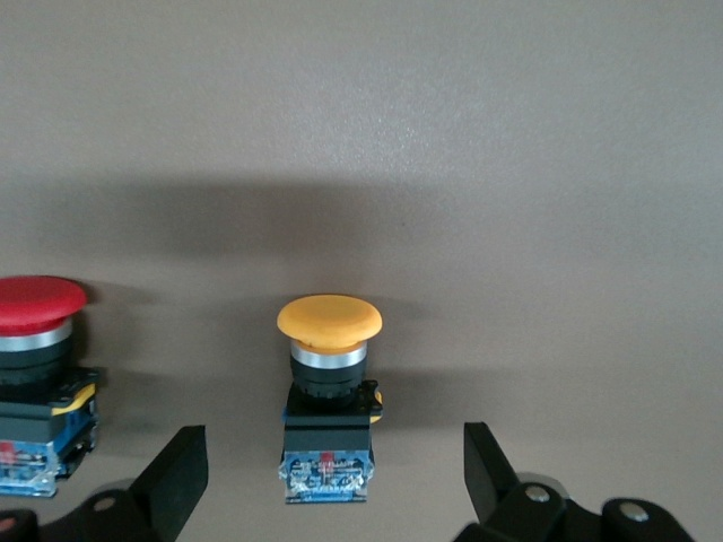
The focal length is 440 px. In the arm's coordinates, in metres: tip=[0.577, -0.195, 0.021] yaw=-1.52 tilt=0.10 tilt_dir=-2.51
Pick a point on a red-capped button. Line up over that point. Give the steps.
Red-capped button: at (34, 360)
Where the gripper would land: (335, 426)
Error right in the picture ≈ -0.109 m
Error up in the picture ≈ 0.031 m
Picture right, in the arm's axes = (cos(yaw), sin(yaw)) = (cos(-1.52), sin(-1.52)) = (0.051, -0.999)
Picture up, in the arm's axes = (-sin(yaw), cos(yaw)) = (0.999, 0.051)
Move = error right * picture right + error up * picture up = -0.109 * (0.051, -0.999) + 0.031 * (0.999, 0.051) = (0.025, 0.110) m
New position = tip + move = (0.577, -0.195) + (0.025, 0.110) = (0.602, -0.085) m
Length of the move = sqrt(0.025^2 + 0.110^2) = 0.113 m
Lined up to begin with (within 0.02 m)? 0.113 >= 0.02, so no
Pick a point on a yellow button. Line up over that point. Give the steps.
Yellow button: at (330, 390)
Where the gripper would land: (335, 426)
Error right in the picture ≈ -0.001 m
Error up in the picture ≈ 0.014 m
Picture right, in the arm's axes = (cos(yaw), sin(yaw)) = (cos(-1.52), sin(-1.52)) = (0.051, -0.999)
Picture up, in the arm's axes = (-sin(yaw), cos(yaw)) = (0.999, 0.051)
Move = error right * picture right + error up * picture up = -0.001 * (0.051, -0.999) + 0.014 * (0.999, 0.051) = (0.014, 0.002) m
New position = tip + move = (0.577, -0.195) + (0.014, 0.002) = (0.591, -0.193) m
Length of the move = sqrt(0.014^2 + 0.002^2) = 0.014 m
Lined up to begin with (within 0.02 m)? 0.014 < 0.02, so yes
